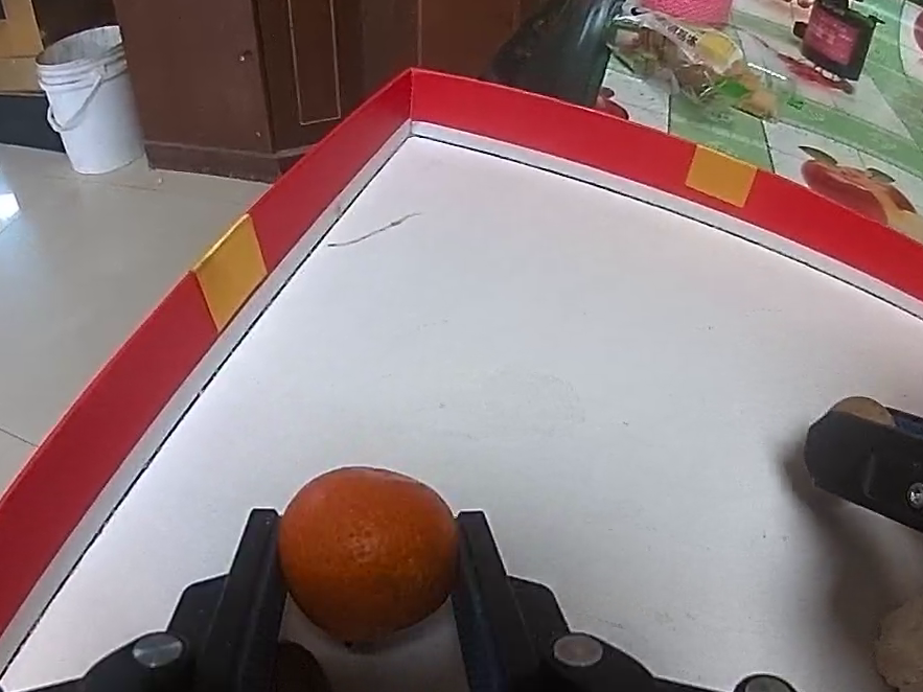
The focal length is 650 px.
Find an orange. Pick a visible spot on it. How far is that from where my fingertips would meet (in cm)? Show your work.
Where the fingertips would meet: pixel (367, 529), depth ≈ 13.1 cm
Orange: pixel (365, 539), depth ≈ 10.1 cm
Ahead = object depth - fingertip depth = 10.1 - 13.1 = -3.0 cm
Right of the fingertips ≈ 0.0 cm
Down from the fingertips ≈ -0.6 cm
Total distance = sqrt(ahead^2 + right^2 + down^2) = sqrt((-3.0)^2 + 0.0^2 + (-0.6)^2) = 3.1 cm
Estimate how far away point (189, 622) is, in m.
0.088
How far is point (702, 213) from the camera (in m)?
0.212
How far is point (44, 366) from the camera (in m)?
1.204
